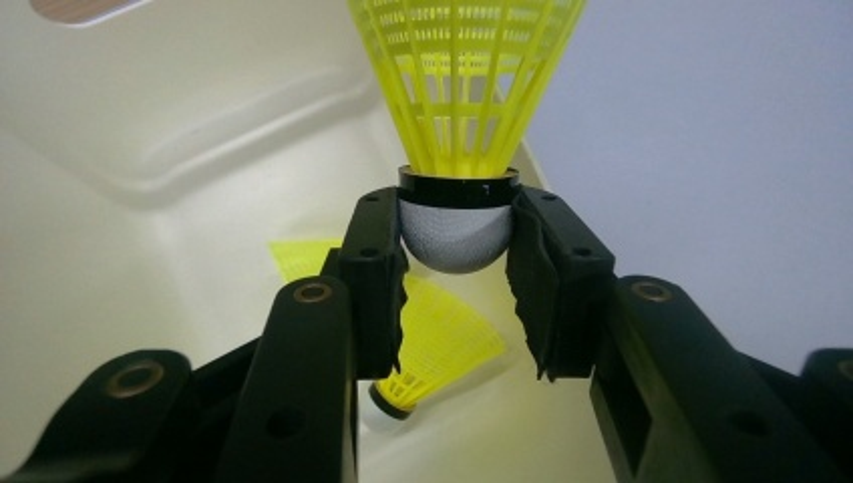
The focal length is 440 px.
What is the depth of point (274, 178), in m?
0.264
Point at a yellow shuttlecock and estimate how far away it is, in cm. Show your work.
Position in the image: (451, 339)
Edges: (372, 396), (463, 304)
Size in the image = sqrt((463 - 372)^2 + (396 - 304)^2) = 129 px
Actual size ≈ 6.9 cm
Depth = focal length * actual size / size in the image = 440 * 6.9 / 129 = 23.5 cm
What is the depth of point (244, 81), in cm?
25.4
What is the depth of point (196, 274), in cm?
25.6
